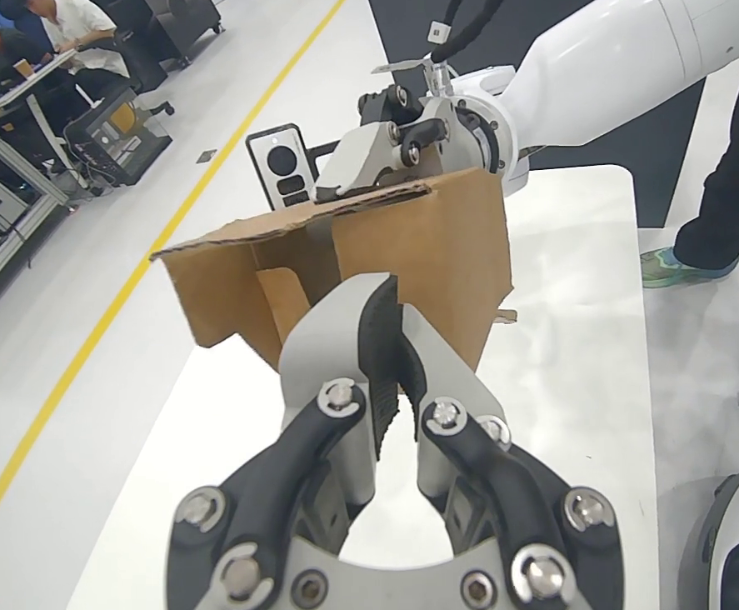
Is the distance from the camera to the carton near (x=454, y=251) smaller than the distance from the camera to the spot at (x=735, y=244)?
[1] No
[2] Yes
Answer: 2
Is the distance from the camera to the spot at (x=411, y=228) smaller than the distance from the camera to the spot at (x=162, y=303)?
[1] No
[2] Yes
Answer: 2
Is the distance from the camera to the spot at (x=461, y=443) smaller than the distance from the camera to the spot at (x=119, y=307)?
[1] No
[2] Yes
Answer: 2
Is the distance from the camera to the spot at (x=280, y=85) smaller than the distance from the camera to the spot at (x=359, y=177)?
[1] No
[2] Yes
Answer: 1
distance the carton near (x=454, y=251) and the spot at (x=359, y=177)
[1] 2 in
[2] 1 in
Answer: 1
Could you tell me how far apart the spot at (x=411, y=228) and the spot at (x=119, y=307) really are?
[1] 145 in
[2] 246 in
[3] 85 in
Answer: 3
